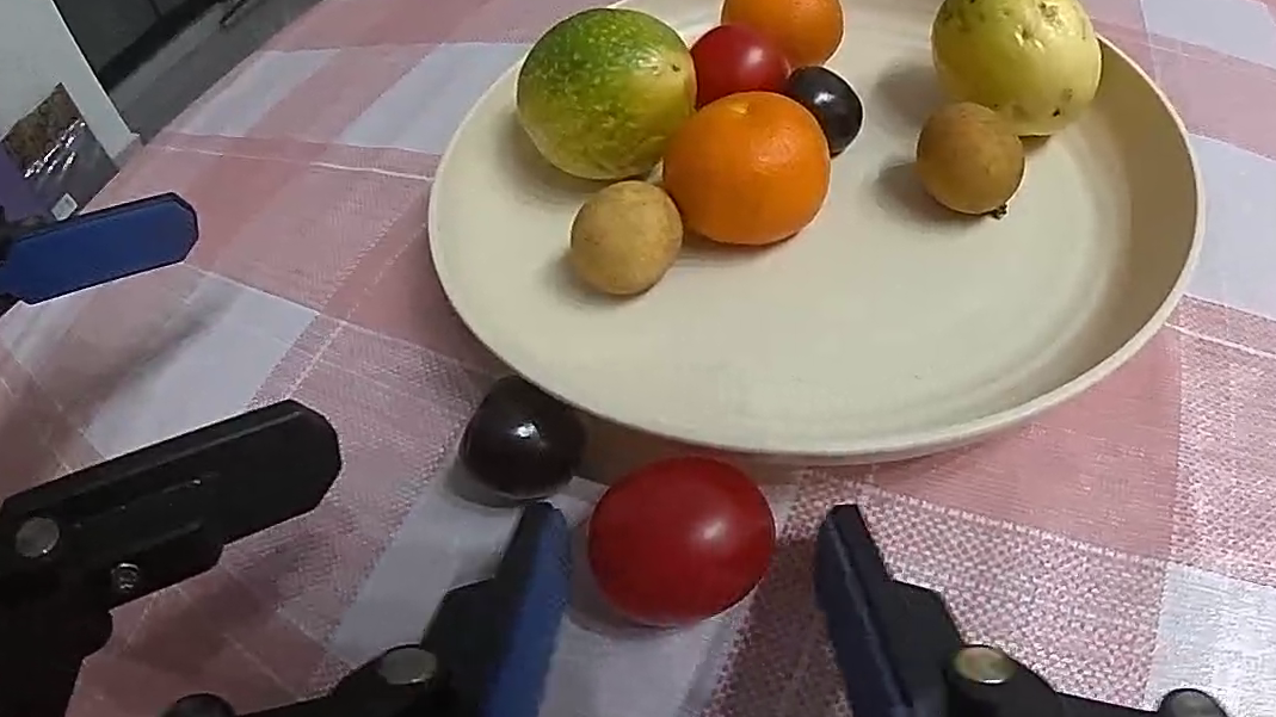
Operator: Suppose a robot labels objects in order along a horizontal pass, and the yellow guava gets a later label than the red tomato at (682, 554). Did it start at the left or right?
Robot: left
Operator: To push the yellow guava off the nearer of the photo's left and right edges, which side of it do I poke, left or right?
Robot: left
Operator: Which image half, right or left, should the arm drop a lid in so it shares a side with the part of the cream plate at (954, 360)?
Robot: right
